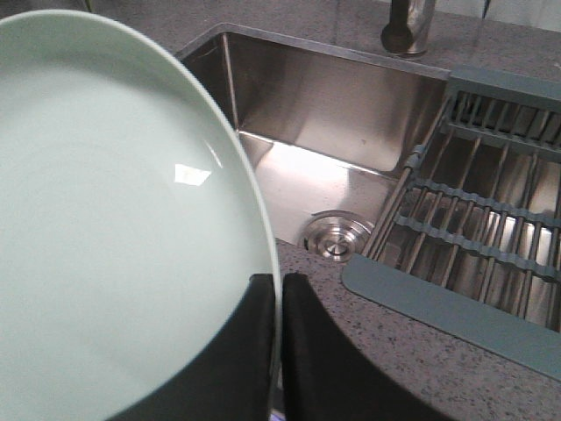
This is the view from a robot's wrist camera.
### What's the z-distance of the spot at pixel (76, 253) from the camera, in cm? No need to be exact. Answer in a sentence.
From where the picture was taken, the spot at pixel (76, 253) is about 16 cm away.

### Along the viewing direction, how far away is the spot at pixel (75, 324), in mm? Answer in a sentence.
From the viewpoint of this photo, the spot at pixel (75, 324) is 153 mm away.

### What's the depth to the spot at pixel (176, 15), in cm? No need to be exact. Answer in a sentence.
The estimated depth of the spot at pixel (176, 15) from the camera is 73 cm.

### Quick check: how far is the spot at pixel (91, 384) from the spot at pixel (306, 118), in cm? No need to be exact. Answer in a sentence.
In the real scene, the spot at pixel (91, 384) and the spot at pixel (306, 118) are separated by 63 cm, point to point.

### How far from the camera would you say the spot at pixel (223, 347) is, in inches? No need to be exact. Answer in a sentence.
The spot at pixel (223, 347) lies at roughly 3 in from the camera.

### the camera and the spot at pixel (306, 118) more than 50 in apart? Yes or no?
no

